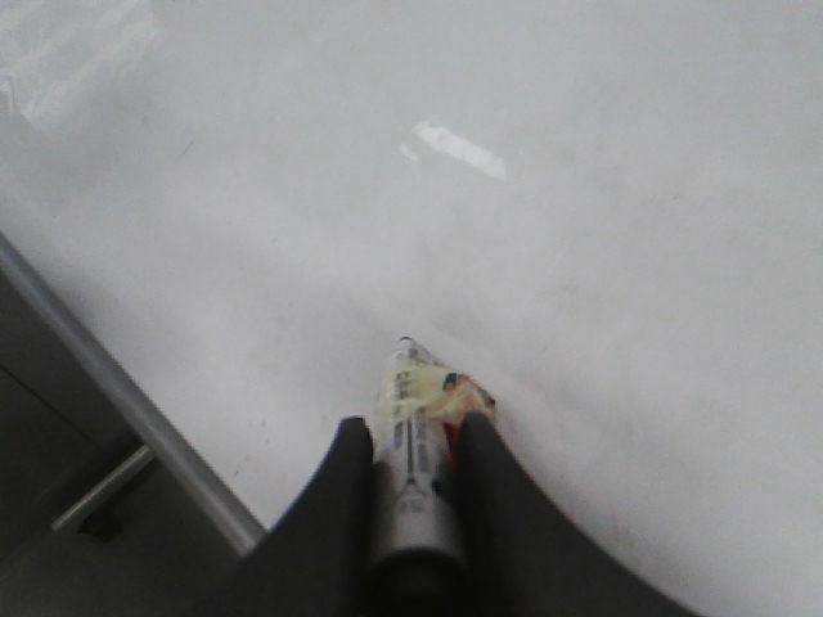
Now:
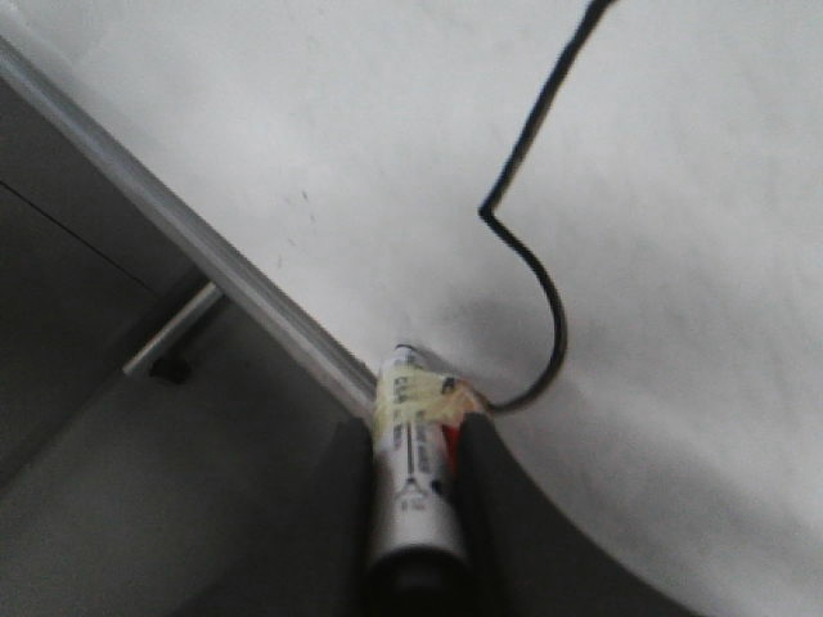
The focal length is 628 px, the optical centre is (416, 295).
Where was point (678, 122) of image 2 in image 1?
[533, 420]
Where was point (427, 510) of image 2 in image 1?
moved
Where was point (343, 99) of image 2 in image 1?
[317, 364]
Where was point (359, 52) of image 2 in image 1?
[331, 335]
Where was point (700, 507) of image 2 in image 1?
out of view
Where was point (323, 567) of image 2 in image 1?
on the gripper
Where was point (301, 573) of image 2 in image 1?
on the gripper
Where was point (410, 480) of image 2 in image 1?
moved
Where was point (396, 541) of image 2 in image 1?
moved
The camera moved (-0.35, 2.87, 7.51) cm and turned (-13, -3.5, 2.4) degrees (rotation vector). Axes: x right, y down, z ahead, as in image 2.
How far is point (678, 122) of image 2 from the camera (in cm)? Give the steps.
Same point in image 1: (533, 420)
Lens distortion: small
Without the rotation = (533, 420) rotated by (13, 3.5, -2.4) degrees = (573, 271)
Parallax in y = 271 - 122 = 149 px
Pixels from centre = 271 - 295 = -24 px
Depth = (focal length * move down - pixels from centre * move ahead) / parallax = (628 * 2.87 - (-24) * 7.51) / 149 = (1802.36 - (-180.24)) / 149 = 1982.6 / 149 = 13.3 cm
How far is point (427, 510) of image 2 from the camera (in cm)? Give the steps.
Same point in image 1: it moved, so can't triangulate
Depth: about 9.3 cm
